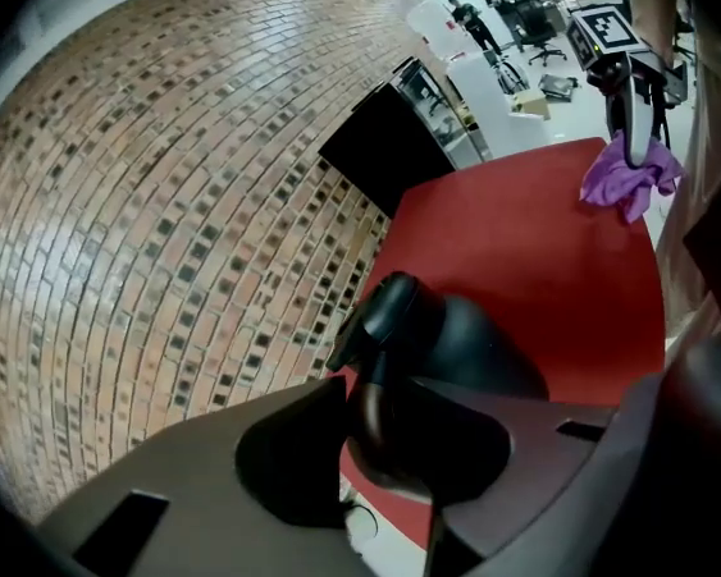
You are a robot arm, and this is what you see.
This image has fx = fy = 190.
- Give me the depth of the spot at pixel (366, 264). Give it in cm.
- 86.1 centimeters
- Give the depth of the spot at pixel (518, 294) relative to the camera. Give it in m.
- 0.249 meters
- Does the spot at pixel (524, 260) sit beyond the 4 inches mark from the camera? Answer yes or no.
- yes
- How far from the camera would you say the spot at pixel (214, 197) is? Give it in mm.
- 474 millimeters
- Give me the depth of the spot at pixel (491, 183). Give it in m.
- 0.365 meters
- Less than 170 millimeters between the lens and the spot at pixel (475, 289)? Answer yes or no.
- no
